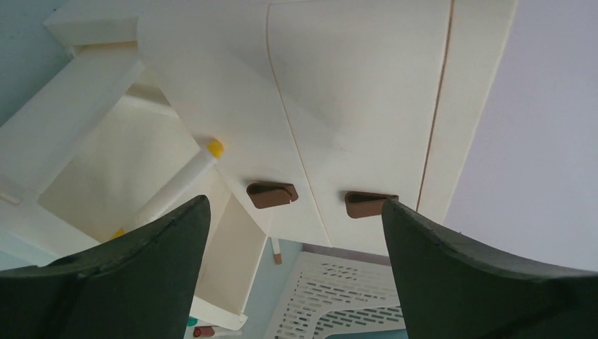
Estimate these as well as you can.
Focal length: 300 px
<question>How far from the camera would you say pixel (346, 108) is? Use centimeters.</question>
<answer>Close to 15.5 cm.</answer>
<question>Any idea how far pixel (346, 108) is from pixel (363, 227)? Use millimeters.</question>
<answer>I'd say 137 mm.</answer>
